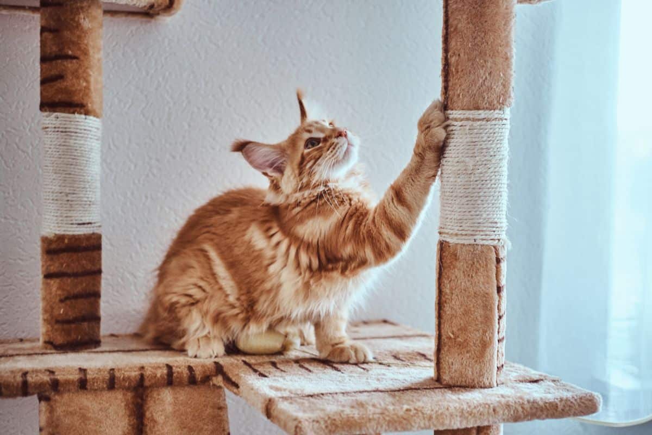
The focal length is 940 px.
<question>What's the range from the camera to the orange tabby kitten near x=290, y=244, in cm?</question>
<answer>111.2 centimetres.</answer>
